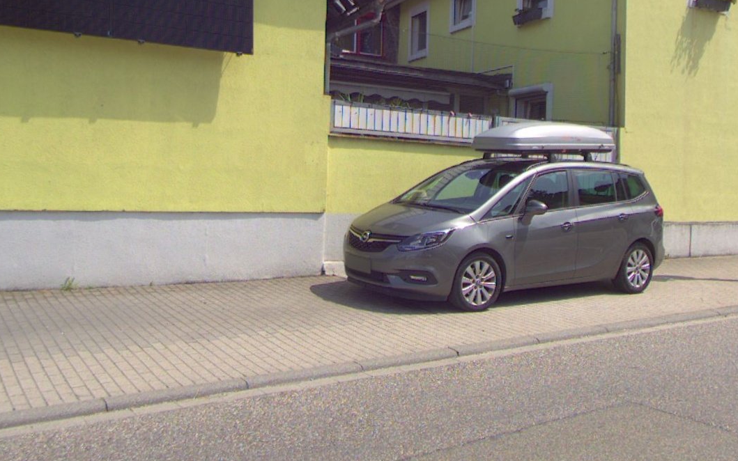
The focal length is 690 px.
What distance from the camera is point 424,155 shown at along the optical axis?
10068mm

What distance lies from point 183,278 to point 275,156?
6.15 ft

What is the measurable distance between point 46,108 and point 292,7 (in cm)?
331

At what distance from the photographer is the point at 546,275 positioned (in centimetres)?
840

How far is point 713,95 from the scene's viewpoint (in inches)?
524

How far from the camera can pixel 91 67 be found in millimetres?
7457

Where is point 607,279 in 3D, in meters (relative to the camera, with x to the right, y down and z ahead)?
(3.18, 0.61, 9.64)

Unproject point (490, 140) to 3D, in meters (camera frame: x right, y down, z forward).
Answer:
(1.44, -1.05, 8.32)

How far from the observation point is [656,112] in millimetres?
12509

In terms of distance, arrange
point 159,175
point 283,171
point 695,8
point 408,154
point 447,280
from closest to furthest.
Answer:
point 447,280 < point 159,175 < point 283,171 < point 408,154 < point 695,8

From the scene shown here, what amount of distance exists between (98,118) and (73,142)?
0.39m

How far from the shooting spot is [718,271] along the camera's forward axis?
1096 cm

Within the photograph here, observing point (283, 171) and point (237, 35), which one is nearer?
point (237, 35)

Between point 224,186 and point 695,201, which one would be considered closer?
point 224,186

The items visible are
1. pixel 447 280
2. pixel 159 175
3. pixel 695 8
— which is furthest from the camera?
pixel 695 8

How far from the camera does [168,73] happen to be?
7.92 metres

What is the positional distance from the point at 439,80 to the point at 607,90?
3838mm

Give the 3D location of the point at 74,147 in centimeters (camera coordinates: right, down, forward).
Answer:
(-333, -89, 744)

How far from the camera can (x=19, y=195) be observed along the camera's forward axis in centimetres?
722

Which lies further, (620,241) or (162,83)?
(620,241)

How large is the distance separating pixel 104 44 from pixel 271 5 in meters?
2.18

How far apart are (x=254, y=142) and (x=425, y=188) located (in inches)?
93.1

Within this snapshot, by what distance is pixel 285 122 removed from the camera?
878 centimetres
